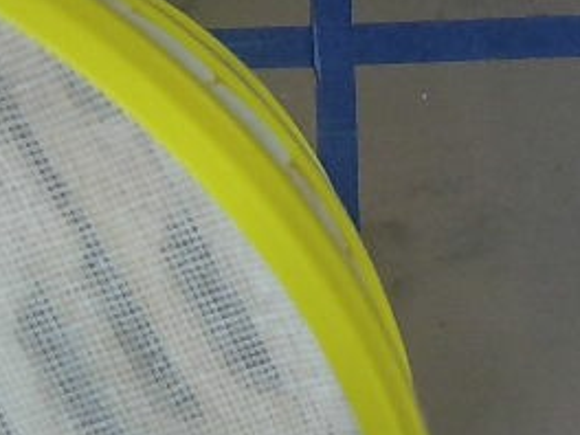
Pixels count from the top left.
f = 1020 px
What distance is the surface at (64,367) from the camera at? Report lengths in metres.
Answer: Roughly 0.17 metres.
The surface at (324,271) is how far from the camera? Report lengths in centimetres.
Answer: The camera is 12 centimetres from the surface at (324,271).
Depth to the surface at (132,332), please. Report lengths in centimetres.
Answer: The depth is 17 centimetres.
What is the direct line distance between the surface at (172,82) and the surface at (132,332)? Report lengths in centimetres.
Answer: 6 centimetres or so.
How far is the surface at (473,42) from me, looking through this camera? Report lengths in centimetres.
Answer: Looks like 25 centimetres.
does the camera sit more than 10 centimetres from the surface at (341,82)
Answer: yep
